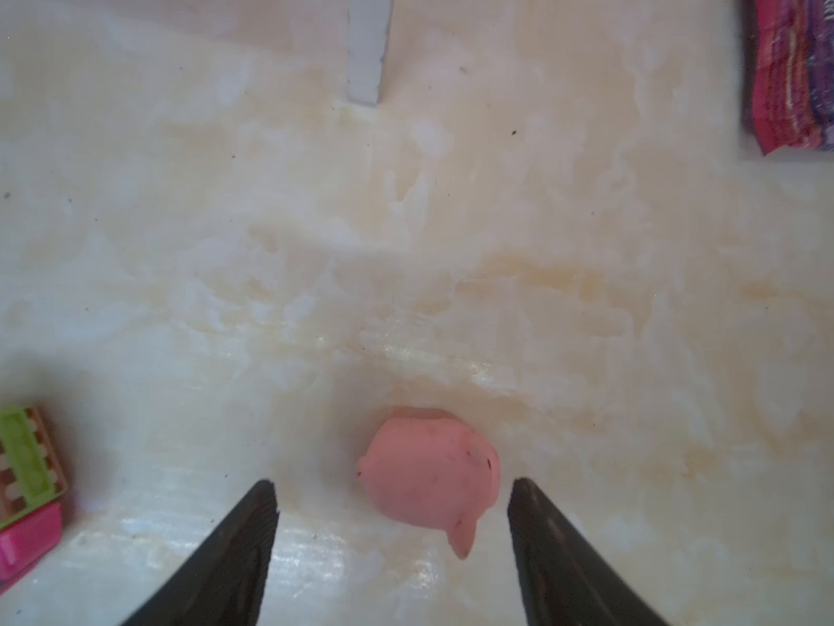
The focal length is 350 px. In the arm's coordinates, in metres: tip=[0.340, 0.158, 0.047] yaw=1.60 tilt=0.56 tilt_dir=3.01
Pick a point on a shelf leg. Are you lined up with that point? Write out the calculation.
Shelf leg: pixel (367, 53)
Where the gripper would land: (378, 451)
Error right in the picture ≈ -0.006 m
Error up in the picture ≈ 0.121 m
Picture right, in the arm's axes = (cos(yaw), sin(yaw)) = (cos(1.60), sin(1.60)) = (-0.029, 1.000)
Picture up, in the arm's axes = (-sin(yaw), cos(yaw)) = (-1.000, -0.029)
Move = error right × picture right + error up × picture up = -0.006 × (-0.029, 1.000) + 0.121 × (-1.000, -0.029) = (-0.121, -0.010) m
New position = tip + move = (0.340, 0.158) + (-0.121, -0.010) = (0.219, 0.148) m
Distance to move = √((-0.121)² + (-0.010)²) = 0.121 m
Lined up (within 0.02 m)? 0.121 ≥ 0.02, so no
